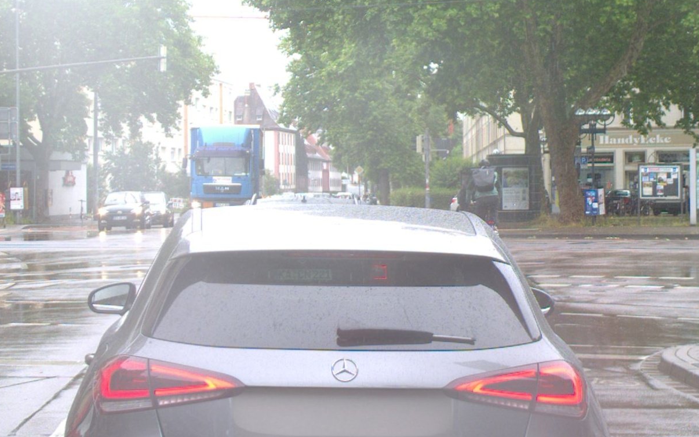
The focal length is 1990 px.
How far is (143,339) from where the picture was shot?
5852 mm

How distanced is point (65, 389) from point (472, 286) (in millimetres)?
1224

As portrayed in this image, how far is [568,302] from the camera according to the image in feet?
19.2

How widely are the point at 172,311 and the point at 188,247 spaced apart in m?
0.20

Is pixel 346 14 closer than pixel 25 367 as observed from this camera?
No

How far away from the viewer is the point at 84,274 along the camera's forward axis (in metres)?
5.83

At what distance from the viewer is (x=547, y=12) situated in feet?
201

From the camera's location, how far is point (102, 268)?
5854 millimetres

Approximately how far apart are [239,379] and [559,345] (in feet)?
3.10

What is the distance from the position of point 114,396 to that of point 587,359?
140 cm

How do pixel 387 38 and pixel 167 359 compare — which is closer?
pixel 167 359

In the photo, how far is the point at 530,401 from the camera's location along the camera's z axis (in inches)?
229

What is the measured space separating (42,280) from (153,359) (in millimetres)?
406

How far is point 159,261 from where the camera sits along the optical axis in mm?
5874

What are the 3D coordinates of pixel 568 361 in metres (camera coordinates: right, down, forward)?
(0.64, 0.42, 5.85)

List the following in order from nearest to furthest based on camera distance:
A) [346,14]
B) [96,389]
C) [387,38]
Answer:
[96,389], [346,14], [387,38]

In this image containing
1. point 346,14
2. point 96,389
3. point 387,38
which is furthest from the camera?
point 387,38

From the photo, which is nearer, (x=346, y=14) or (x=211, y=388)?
(x=211, y=388)

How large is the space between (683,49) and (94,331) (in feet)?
227

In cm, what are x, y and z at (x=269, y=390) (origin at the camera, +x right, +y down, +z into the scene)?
(-23, 50, 579)

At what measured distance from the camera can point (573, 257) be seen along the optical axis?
5847 mm

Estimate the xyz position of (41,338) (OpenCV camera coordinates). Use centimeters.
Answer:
(-90, 35, 582)

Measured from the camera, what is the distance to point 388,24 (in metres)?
68.5
